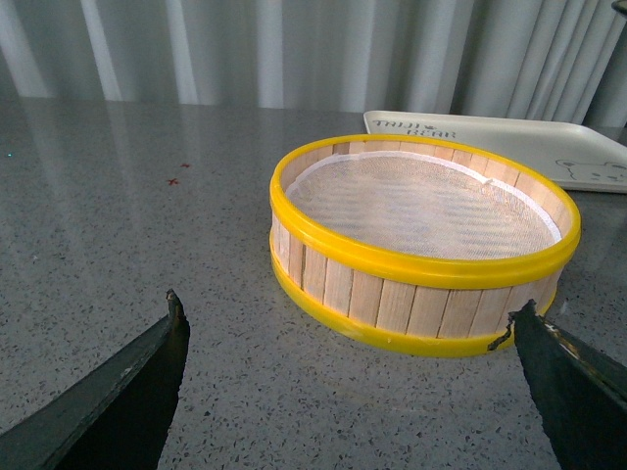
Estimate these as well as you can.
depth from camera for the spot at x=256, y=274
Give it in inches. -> approx. 11.5 in
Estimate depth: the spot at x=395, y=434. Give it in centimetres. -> approx. 19.0 cm
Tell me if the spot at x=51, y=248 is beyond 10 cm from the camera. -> yes
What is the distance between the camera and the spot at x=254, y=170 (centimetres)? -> approx. 46.4 cm
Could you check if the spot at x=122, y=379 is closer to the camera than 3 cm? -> no
